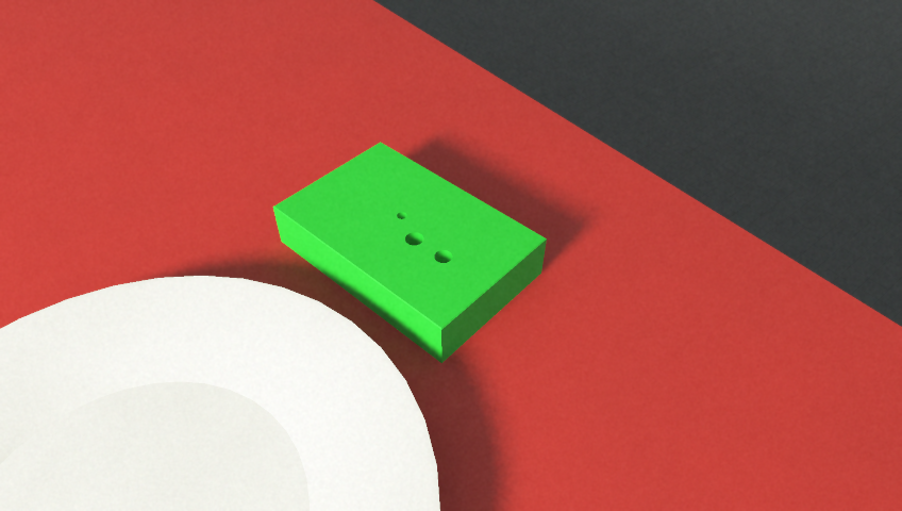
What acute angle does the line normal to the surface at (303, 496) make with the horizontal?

89 deg

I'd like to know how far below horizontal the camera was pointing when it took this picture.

46 deg

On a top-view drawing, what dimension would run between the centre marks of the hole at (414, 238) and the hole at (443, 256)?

1.8 centimeters

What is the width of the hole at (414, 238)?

0.9 centimeters

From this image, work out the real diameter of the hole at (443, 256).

0.8 centimeters

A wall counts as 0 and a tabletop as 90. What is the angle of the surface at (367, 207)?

90 deg

